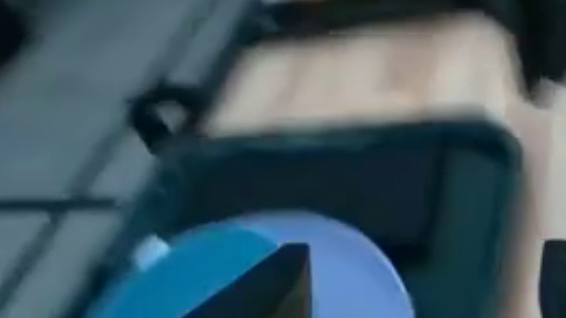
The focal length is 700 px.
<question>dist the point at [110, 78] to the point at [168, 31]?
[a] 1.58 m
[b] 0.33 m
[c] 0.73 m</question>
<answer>b</answer>
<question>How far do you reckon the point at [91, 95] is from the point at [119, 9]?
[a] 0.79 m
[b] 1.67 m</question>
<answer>a</answer>
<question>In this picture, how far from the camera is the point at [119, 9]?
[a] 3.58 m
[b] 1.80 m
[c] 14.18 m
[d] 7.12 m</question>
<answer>a</answer>
